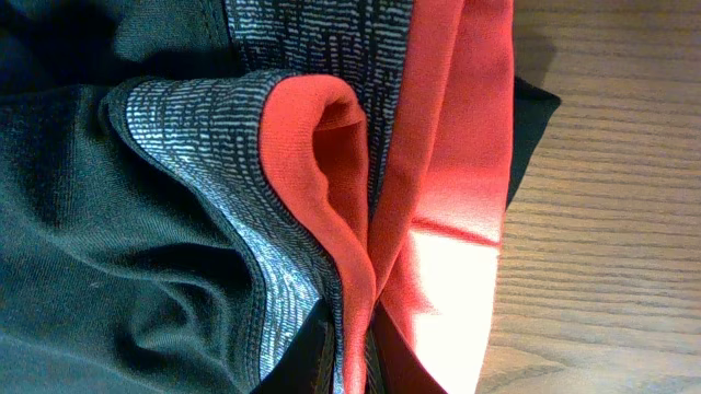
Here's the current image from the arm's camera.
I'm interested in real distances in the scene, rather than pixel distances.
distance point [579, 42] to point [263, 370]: 15.3 centimeters.
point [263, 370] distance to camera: 13.1 centimeters.
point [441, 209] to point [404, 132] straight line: 3.2 centimeters.
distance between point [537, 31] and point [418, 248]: 7.8 centimeters.
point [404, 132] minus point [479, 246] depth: -2.1 centimeters.
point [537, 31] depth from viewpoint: 10.6 centimeters.
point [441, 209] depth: 12.2 centimeters.
